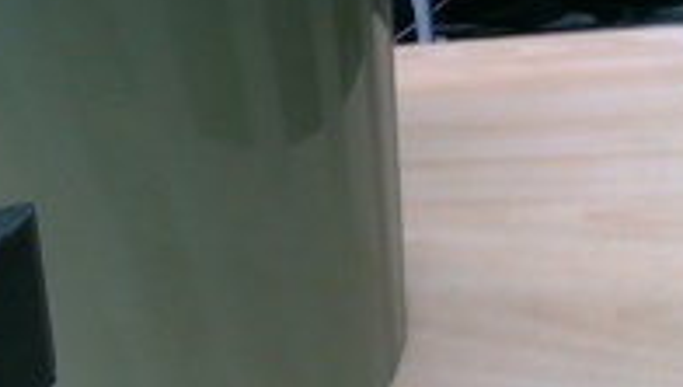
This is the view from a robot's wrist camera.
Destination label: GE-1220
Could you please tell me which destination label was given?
GE-1220
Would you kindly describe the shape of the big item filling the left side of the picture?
It looks broad and smooth, with a nearly straight upright right edge that slants inward near the bottom.
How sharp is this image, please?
Rather soft and blurry.
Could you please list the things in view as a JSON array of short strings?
["large olive-green object", "light wood-look surface", "dark object at the left edge", "dark background area", "pale upright bar"]
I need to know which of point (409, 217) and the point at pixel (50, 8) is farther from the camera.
Point (409, 217).
